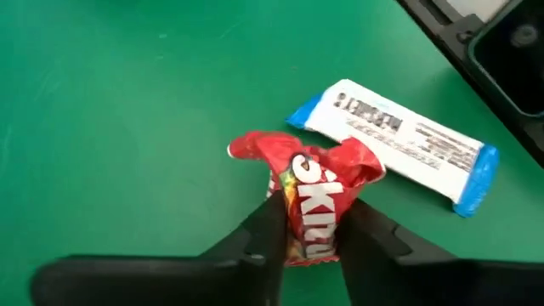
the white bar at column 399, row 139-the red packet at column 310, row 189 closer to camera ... red packet
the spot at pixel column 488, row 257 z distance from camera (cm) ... 11.4
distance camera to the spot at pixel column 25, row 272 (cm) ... 12.4
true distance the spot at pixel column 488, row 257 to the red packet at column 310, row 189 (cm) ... 9.2
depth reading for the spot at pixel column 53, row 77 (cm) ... 15.4
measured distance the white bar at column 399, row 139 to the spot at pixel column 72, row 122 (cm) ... 16.4
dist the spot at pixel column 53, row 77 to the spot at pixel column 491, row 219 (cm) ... 23.3
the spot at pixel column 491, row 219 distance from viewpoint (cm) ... 11.8
